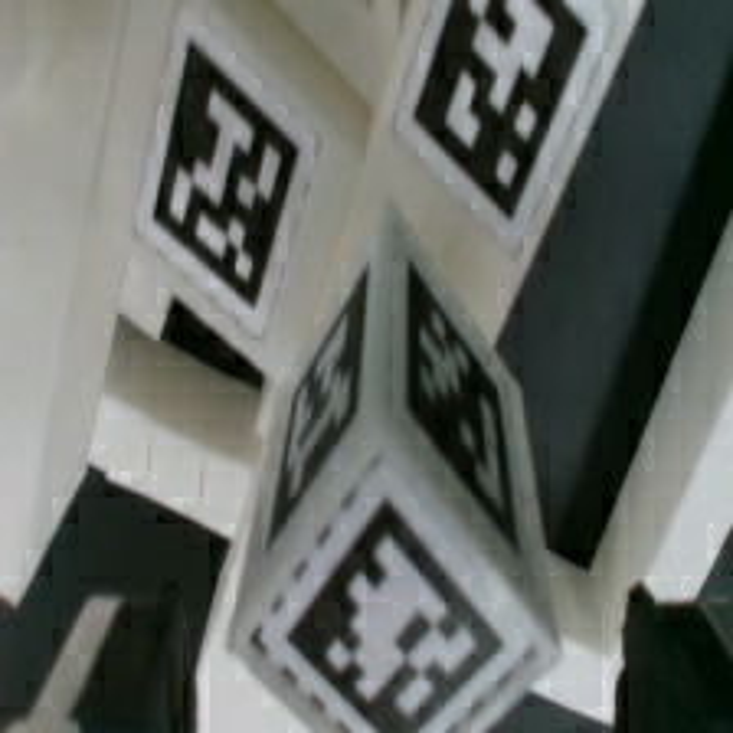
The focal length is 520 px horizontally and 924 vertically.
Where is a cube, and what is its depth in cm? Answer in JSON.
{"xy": [394, 459], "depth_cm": 5.6}
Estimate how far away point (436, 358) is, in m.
0.070
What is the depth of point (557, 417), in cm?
21.4
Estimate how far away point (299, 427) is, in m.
0.076
